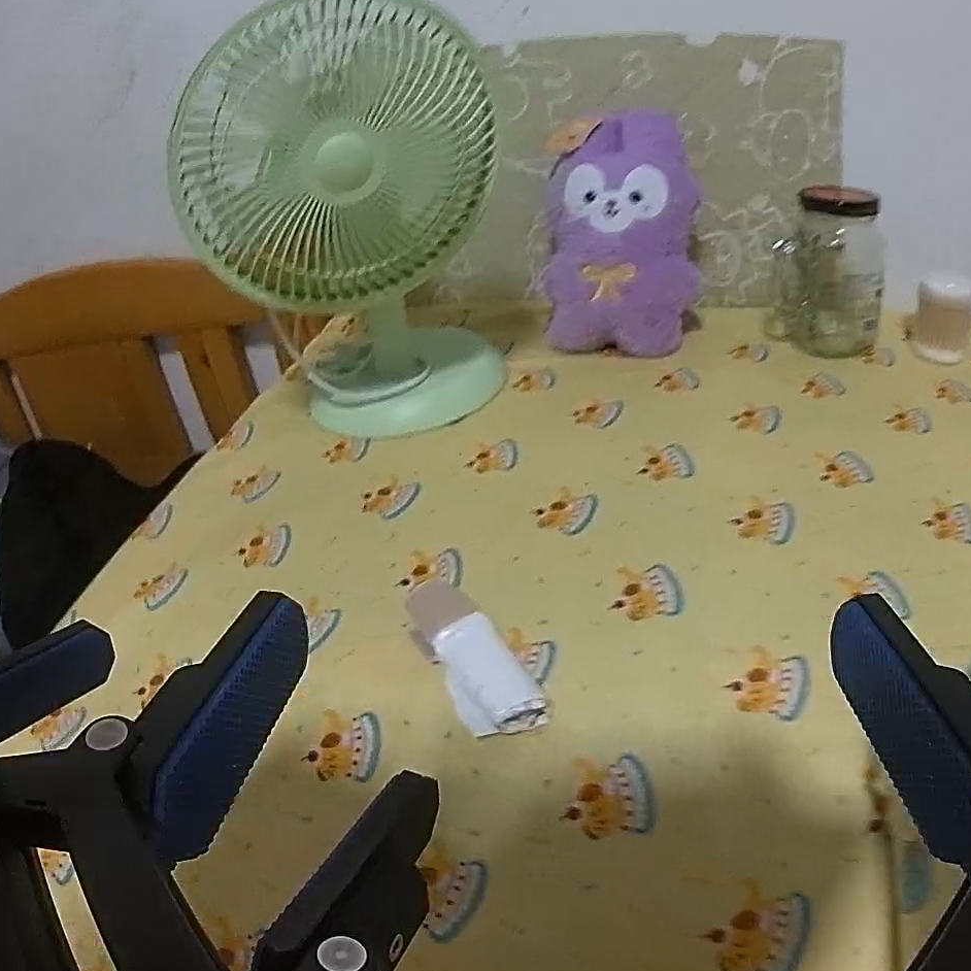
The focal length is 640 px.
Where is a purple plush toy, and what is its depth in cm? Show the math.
Position in the image: (620, 239)
Opposite edges: (550, 232), (691, 233)
Size in pixels = √((691 − 550)² + (233 − 232)²) = 141 px
Real size ≈ 12.4 cm
Distance from the camera = focal length × real size / size in pixels = 640 × 12.4 / 141 = 56.3 cm
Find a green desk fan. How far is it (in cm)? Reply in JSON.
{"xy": [340, 192], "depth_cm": 33.9}
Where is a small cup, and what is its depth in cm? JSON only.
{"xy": [943, 317], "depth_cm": 48.6}
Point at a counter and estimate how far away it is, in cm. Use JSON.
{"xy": [675, 451], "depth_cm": 42.0}
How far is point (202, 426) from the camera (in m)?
0.80
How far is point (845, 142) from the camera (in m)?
0.54
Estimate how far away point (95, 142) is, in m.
0.60
